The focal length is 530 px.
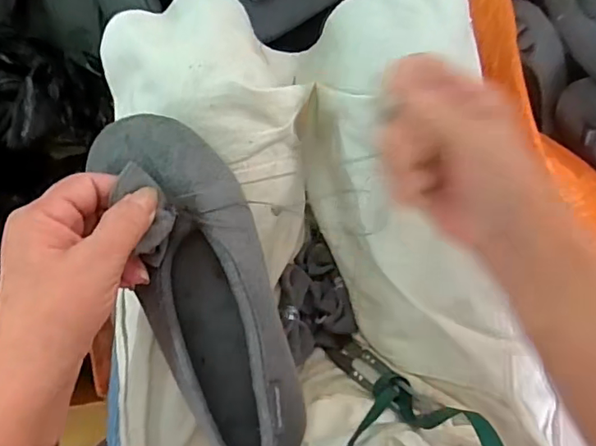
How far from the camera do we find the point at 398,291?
0.401 meters

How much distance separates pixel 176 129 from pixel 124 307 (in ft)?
0.481

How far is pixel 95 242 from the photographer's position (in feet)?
0.943

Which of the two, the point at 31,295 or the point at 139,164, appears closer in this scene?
the point at 31,295

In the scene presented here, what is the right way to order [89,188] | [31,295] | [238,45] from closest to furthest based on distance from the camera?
[31,295]
[89,188]
[238,45]

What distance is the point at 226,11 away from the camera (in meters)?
0.398

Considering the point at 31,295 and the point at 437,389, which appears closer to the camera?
the point at 31,295

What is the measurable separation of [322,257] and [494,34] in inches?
12.92

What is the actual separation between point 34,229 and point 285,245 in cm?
17.2

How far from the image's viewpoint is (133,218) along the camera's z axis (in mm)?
304

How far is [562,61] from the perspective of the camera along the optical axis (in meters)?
0.695

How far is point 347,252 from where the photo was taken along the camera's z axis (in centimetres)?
42.4

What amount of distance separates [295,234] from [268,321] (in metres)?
0.087

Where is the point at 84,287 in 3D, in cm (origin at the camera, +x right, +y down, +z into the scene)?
(-11.0, 3.3, 27.8)

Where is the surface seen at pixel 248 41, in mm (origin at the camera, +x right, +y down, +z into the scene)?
(-38, -141, 406)

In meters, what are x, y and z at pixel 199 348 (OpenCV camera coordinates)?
(-0.066, 0.083, 0.358)

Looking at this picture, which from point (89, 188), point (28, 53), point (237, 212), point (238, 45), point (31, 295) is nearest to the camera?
point (31, 295)

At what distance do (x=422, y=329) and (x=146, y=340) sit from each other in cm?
20.0

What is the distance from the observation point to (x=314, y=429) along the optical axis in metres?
0.376

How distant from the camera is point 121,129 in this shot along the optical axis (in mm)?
330

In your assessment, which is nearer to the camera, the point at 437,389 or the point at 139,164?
the point at 139,164

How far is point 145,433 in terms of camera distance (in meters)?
0.391

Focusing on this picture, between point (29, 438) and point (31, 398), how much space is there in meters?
0.026
